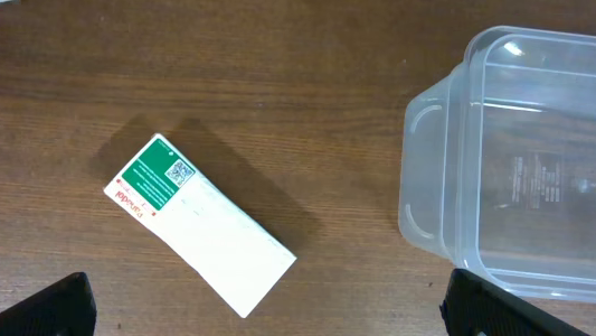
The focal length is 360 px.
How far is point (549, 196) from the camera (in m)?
0.28
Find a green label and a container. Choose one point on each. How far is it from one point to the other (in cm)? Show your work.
Green label: pixel (158, 173), depth ≈ 22.9 cm
Container: pixel (513, 205), depth ≈ 27.7 cm
Offset across the image ≈ 25.9 cm
Depth offset = 27.7 − 22.9 = 4.8 cm
Distance = √(offset across the image² + depth offset²) = √(25.9² + 4.8²) = 26.3 cm
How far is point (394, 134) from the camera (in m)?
0.28
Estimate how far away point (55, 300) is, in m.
0.08
